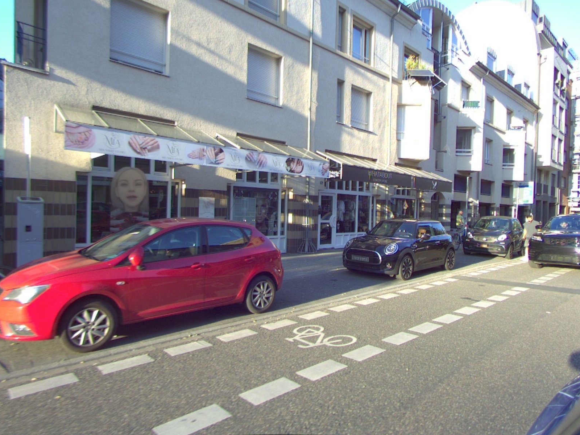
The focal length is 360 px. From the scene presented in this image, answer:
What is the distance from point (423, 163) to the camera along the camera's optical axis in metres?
18.5

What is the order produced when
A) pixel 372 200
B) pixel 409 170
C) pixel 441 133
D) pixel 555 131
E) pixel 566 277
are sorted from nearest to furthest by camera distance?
pixel 566 277 → pixel 372 200 → pixel 409 170 → pixel 441 133 → pixel 555 131

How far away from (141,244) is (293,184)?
8296 millimetres

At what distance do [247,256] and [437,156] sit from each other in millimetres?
16723

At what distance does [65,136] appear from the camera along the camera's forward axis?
6.73 metres

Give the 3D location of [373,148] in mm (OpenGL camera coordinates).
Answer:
(3569, 2879, -15559)

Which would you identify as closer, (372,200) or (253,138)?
(253,138)

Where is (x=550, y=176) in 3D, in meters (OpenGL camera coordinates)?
(25.30, 3.85, -35.52)

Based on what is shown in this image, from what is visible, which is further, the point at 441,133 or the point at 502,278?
the point at 441,133

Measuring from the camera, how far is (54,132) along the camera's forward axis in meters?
7.70

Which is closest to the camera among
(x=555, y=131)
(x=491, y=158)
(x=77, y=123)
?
(x=77, y=123)

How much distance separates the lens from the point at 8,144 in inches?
282

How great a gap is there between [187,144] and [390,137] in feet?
34.5

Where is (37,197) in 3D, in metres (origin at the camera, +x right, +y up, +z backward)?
(-5.12, 0.40, -7.15)

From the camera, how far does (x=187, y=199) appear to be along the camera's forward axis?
9830 millimetres

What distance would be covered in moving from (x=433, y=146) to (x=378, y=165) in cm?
479

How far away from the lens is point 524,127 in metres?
29.2

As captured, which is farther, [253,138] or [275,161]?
[253,138]

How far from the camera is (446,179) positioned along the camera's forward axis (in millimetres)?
17401

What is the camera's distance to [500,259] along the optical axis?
12.8 meters

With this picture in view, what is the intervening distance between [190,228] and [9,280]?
7.06 ft

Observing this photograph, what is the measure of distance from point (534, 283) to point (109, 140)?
382 inches

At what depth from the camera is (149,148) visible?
7835mm
